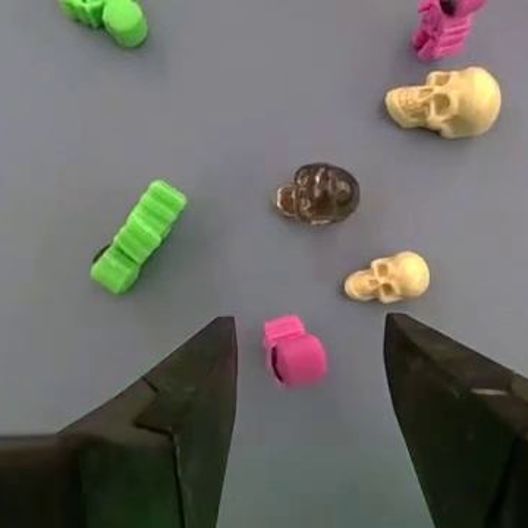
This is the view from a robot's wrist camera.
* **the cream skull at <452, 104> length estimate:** 33mm
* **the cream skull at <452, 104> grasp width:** 20mm
